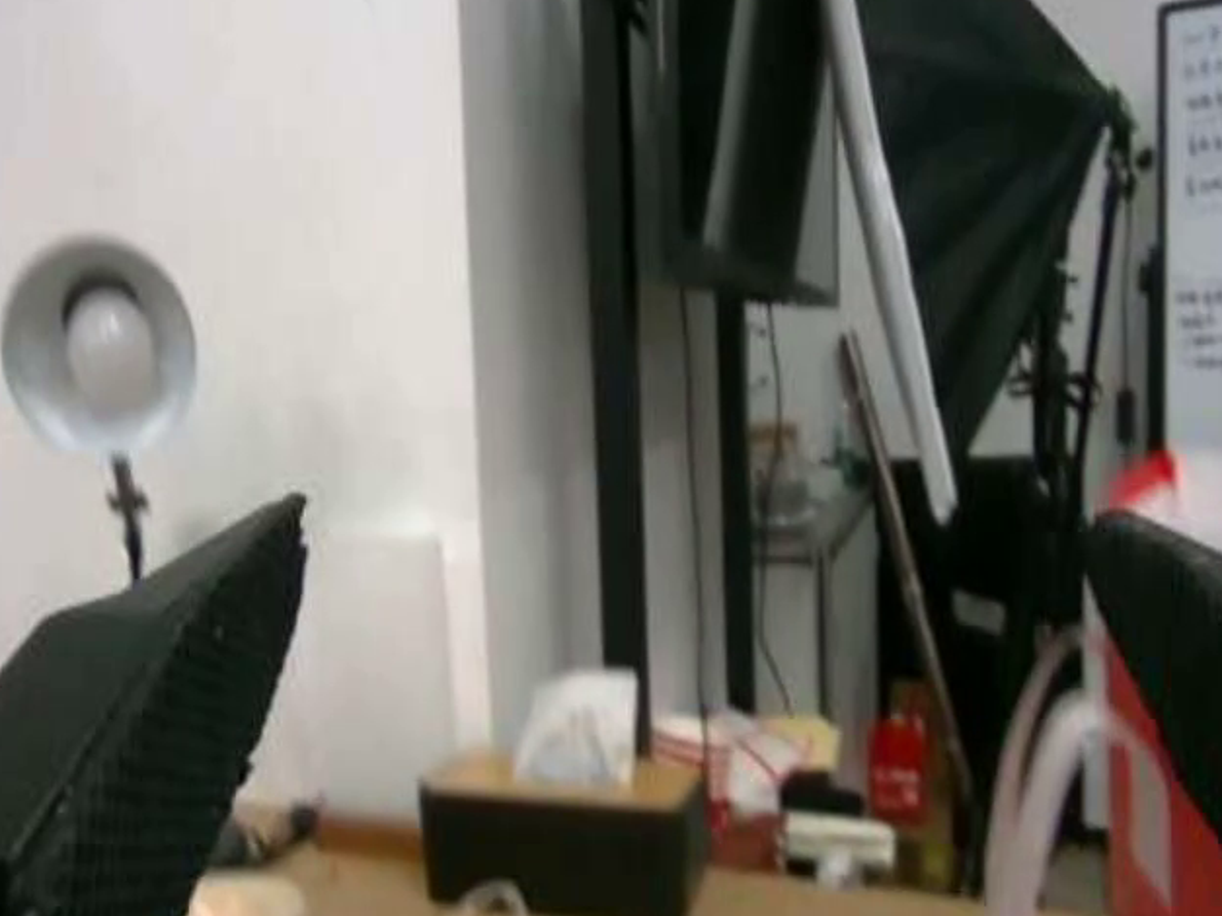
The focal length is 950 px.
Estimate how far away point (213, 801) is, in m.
0.097
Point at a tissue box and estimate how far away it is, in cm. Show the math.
Pixel: (593, 852)
Edge pixels: (424, 833), (708, 844)
Apparent span = √((708 - 424)² + (844 - 833)²) = 284 px
True span ≈ 23.9 cm
Distance = focal length × true span / apparent span = 950 × 23.9 / 284 = 79.9 cm
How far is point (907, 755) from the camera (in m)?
2.638
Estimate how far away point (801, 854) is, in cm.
126.0
